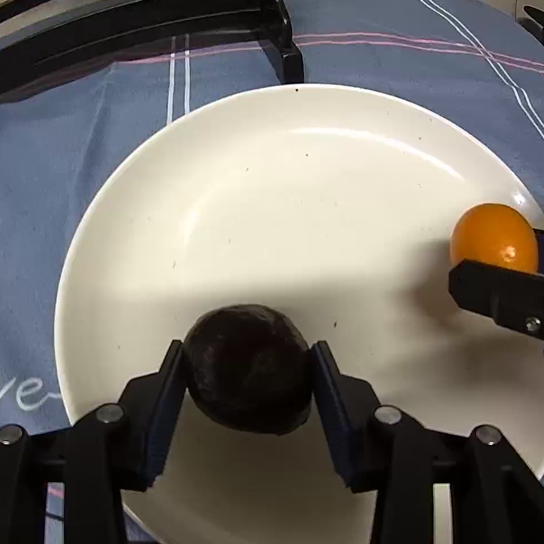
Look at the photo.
Q1. Give your best guess for how wide the dark round fruit at [249, 361] is. (in cm) No need to be exact.
A1. 4

Q2. Camera-wise, the small orange at [491, 233] or the black stand at [167, 8], which is closer?
A2. small orange

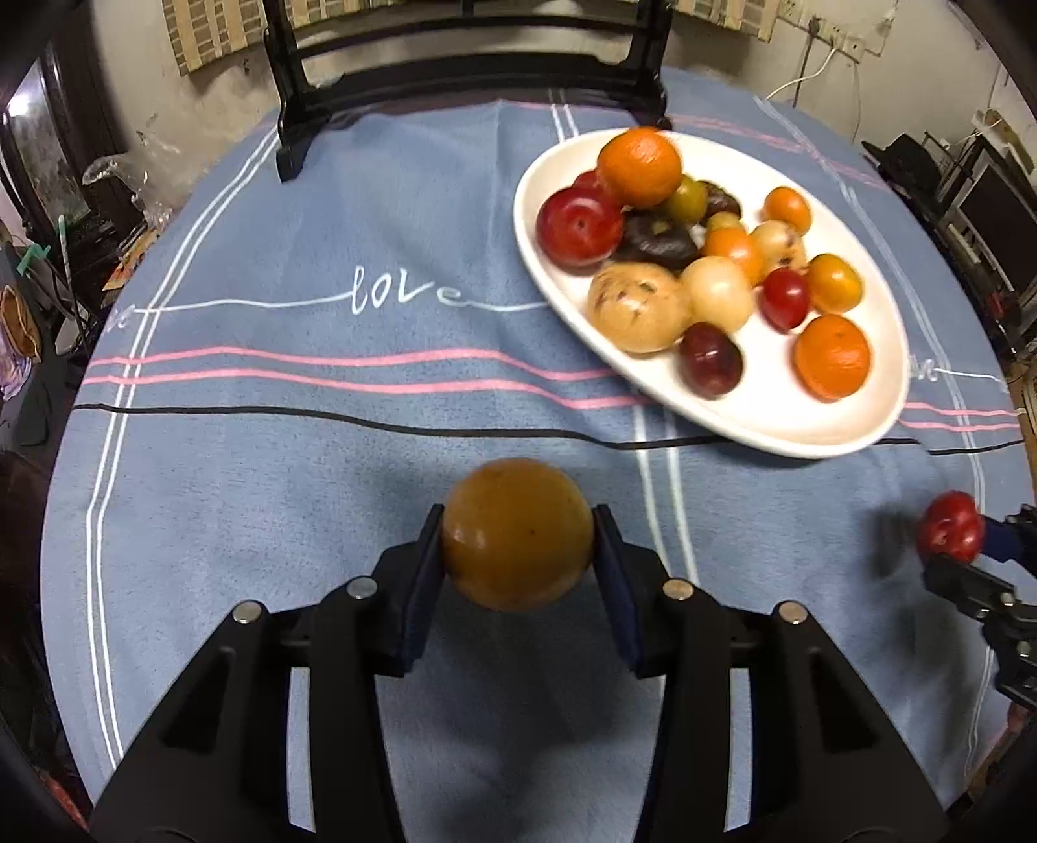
Q3. Give your best guess for how wide the round golden-brown fruit at [516, 519] is. (in cm) No need to be exact.
A3. 4

Q4. Camera-wise, the white plate at [769, 414] or the round golden-brown fruit at [516, 519], which is closer?
A4. round golden-brown fruit

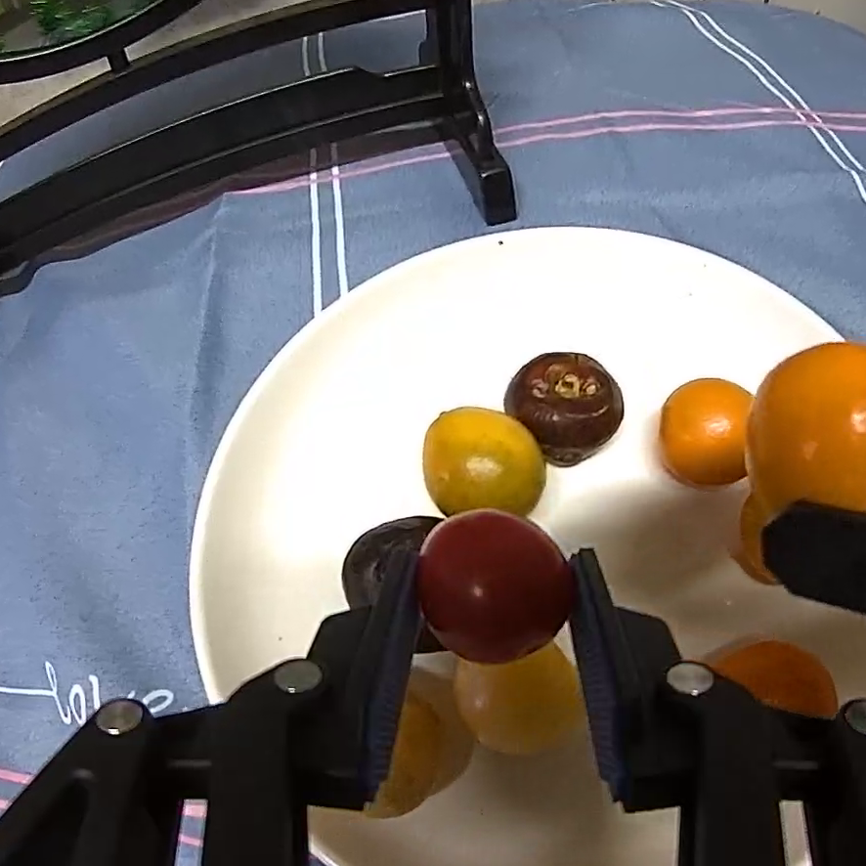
Q5. Give your best guess for how wide the glossy dark-red round fruit at [493, 583] is. (in cm) No need to be exact.
A5. 3

Q6. Camera-wise, the glossy dark-red round fruit at [493, 583] or the yellow fruit at [482, 458], which is closer?
A6. glossy dark-red round fruit

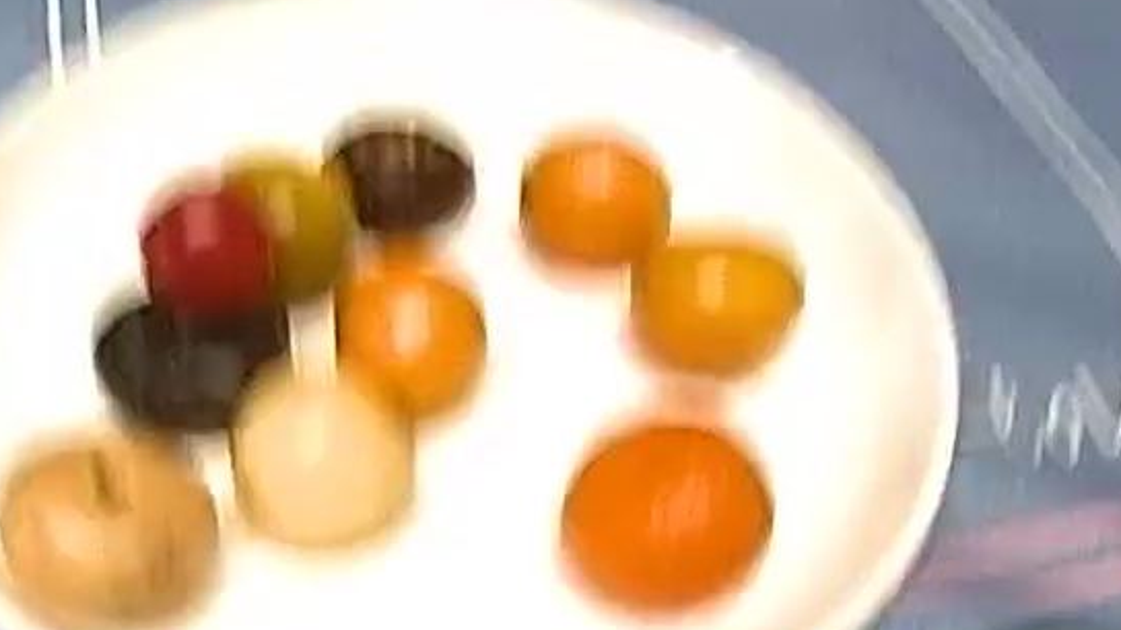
Q7. Give your best guess for how wide the orange fruit at [664, 519] is. (in cm) No need to be exact.
A7. 4

Q8. Camera-wise, the orange fruit at [664, 519] or the white plate at [11, 268], which is closer?
A8. orange fruit

